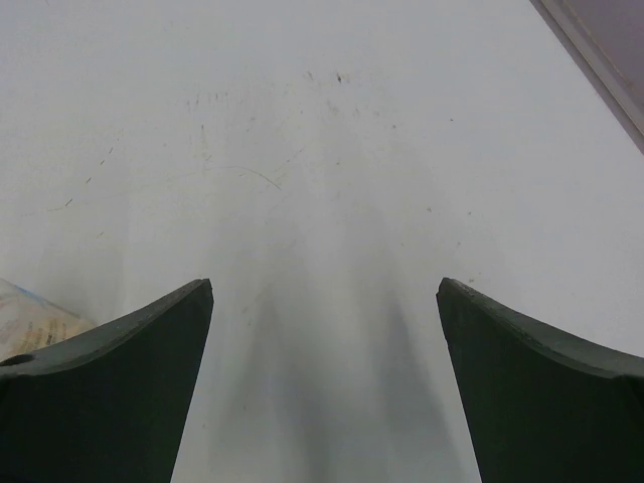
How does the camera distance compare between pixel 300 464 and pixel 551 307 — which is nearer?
pixel 300 464

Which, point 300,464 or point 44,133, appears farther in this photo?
point 44,133

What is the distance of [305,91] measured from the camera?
28.7 centimetres

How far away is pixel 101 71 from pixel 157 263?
0.614 feet

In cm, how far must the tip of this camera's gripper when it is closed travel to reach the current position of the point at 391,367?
7.2

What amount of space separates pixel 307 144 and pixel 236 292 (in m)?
0.110

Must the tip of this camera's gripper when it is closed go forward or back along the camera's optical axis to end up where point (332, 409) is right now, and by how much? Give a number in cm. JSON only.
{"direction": "forward", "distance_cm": 3.8}

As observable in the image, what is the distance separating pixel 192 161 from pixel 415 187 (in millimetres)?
147

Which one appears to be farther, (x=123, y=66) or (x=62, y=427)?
(x=123, y=66)

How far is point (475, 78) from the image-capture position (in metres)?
0.283

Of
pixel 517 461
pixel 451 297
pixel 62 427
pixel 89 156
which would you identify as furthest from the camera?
pixel 89 156

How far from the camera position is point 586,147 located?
0.820ft

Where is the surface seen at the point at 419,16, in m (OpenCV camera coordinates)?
(0.076, -0.187, 0.320)

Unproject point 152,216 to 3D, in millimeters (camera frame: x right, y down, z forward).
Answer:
(-109, -17, 244)

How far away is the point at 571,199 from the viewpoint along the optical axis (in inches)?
9.16

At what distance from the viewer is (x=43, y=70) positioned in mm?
314

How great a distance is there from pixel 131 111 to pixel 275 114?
10.8 centimetres

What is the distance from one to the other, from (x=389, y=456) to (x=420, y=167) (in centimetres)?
16.5

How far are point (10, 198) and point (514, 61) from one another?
1.201ft

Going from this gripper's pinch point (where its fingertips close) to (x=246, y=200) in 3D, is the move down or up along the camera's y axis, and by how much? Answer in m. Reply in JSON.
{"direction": "up", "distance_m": 0.044}

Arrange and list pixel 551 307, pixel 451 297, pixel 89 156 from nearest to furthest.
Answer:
pixel 451 297 < pixel 551 307 < pixel 89 156

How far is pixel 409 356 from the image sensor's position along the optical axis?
7.74 inches

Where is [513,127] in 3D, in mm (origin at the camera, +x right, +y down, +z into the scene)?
(125, -78, 261)

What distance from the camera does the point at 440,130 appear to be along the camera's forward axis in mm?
263

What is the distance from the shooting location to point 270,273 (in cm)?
22.2

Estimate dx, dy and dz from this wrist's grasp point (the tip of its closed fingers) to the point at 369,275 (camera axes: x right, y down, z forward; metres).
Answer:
(0.025, 0.000, 0.068)

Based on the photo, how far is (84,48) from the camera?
324 millimetres
